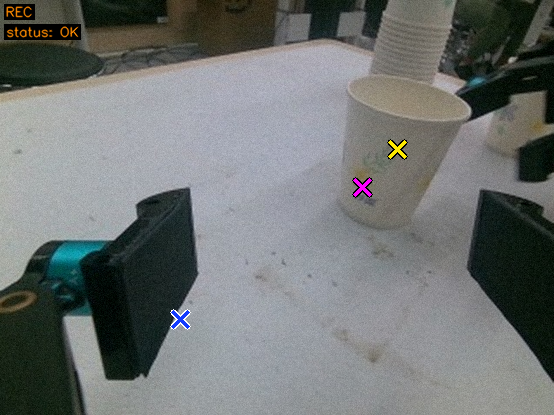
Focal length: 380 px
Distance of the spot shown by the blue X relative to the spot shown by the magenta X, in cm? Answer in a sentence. Taking depth into account, the spot shown by the magenta X and the spot shown by the blue X are 12.8 centimetres apart.
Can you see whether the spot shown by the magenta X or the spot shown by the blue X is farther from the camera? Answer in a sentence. Looking at the spot shown by the magenta X and the spot shown by the blue X, the one further back is the spot shown by the magenta X.
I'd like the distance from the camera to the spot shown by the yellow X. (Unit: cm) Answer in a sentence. The spot shown by the yellow X has a depth from the camera of 20.3 centimetres.
